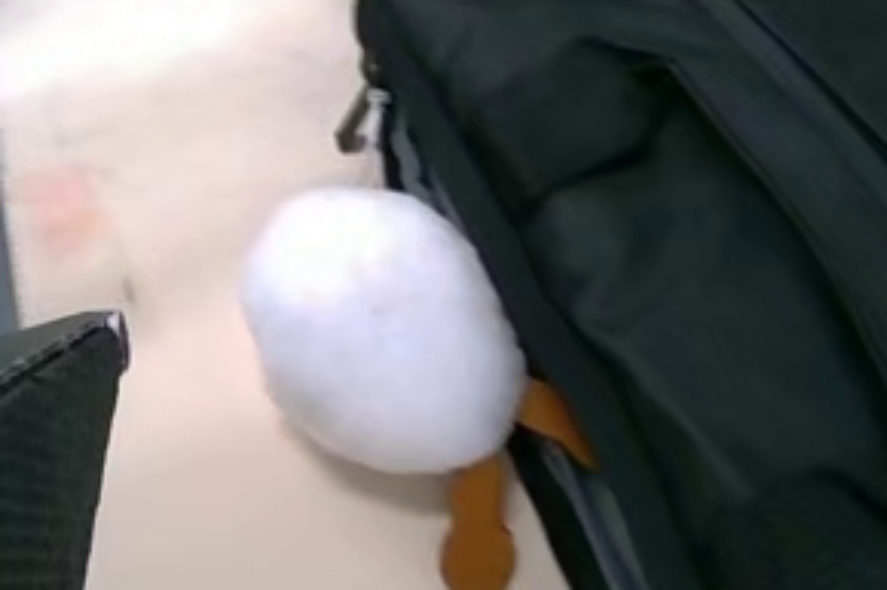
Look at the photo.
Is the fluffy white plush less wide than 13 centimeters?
Yes.

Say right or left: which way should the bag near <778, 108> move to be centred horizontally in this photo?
Left.

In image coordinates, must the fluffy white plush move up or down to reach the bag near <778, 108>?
Up.

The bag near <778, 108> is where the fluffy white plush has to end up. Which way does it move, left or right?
Right.

